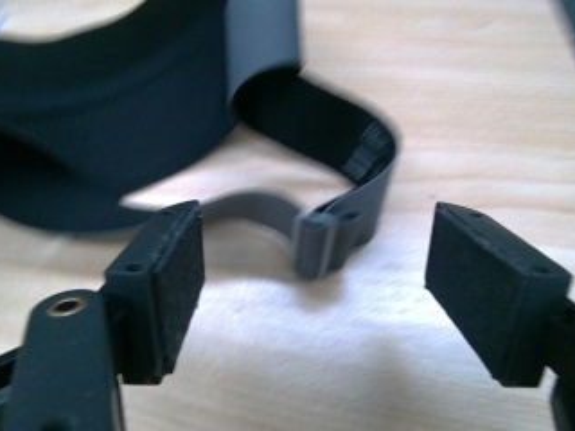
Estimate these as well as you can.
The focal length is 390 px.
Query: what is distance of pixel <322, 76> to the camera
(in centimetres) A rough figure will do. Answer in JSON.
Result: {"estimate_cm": 20}
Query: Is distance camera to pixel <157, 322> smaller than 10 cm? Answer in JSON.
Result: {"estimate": true}
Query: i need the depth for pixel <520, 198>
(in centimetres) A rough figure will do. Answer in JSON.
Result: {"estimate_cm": 15}
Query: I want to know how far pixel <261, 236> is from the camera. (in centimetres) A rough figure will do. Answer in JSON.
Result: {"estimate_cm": 15}
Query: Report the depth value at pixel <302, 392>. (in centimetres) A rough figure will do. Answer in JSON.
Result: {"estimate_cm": 12}
